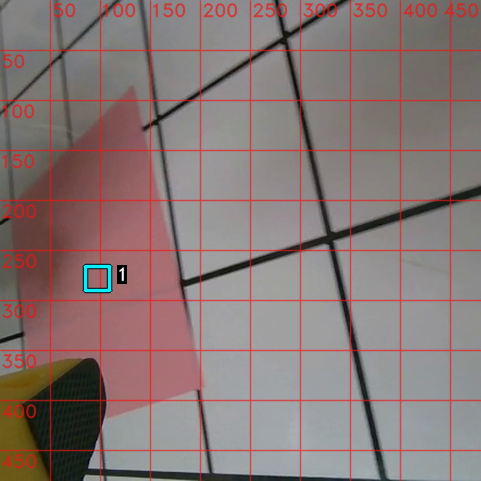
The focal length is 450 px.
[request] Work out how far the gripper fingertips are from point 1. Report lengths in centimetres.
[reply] 24.8 cm
